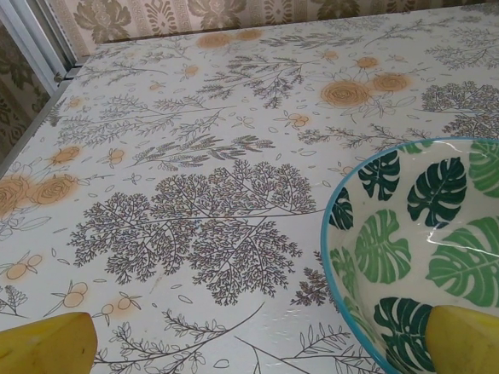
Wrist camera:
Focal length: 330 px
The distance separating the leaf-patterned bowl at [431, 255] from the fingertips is 0.111 m.
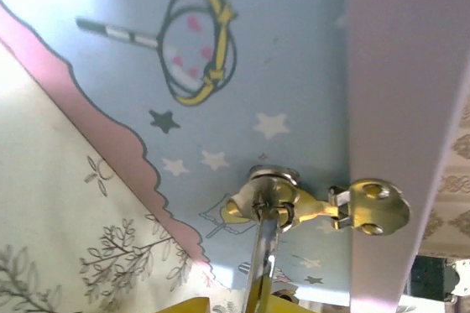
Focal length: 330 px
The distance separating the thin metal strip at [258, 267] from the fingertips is 0.032 m.
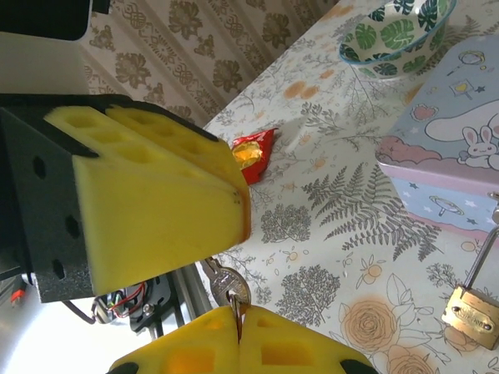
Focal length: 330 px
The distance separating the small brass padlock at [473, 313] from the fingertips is 0.175 m.
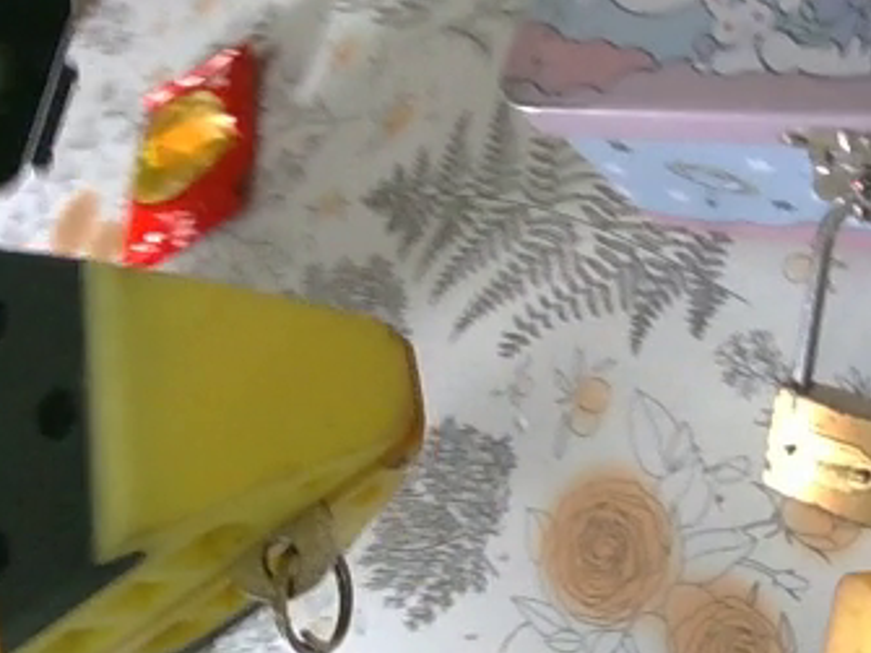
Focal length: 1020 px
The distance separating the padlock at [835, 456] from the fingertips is 0.164 m.
